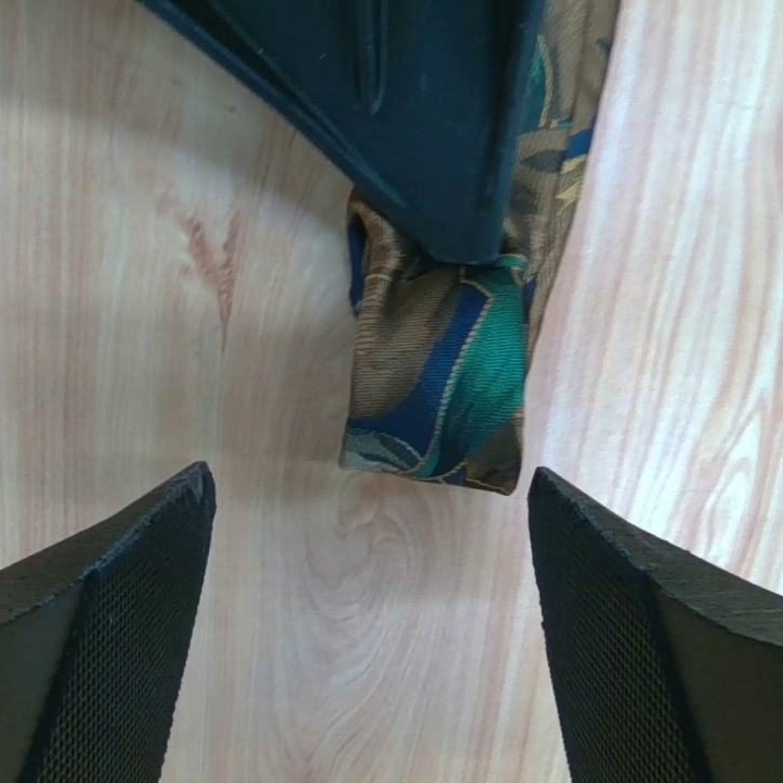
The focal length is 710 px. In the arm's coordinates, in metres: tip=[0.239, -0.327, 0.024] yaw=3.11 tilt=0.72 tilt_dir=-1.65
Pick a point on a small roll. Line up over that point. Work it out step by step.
Small roll: pixel (438, 384)
Where the gripper would land: (366, 467)
Offset right in the picture: about 0.011 m
Offset up in the picture: about 0.024 m
Picture right, in the arm's axes = (cos(yaw), sin(yaw)) = (cos(3.11), sin(3.11)) = (-1.000, 0.032)
Picture up, in the arm's axes = (-sin(yaw), cos(yaw)) = (-0.032, -1.000)
Move = offset right * picture right + offset up * picture up = 0.011 * (-1.000, 0.032) + 0.024 * (-0.032, -1.000) = (-0.012, -0.024) m
Goal = tip + move = (0.239, -0.327) + (-0.012, -0.024) = (0.227, -0.351) m
Length of the move = sqrt((-0.012)^2 + (-0.024)^2) = 0.027 m
Already lined up (within 0.02 m)? 0.027 >= 0.02, so no
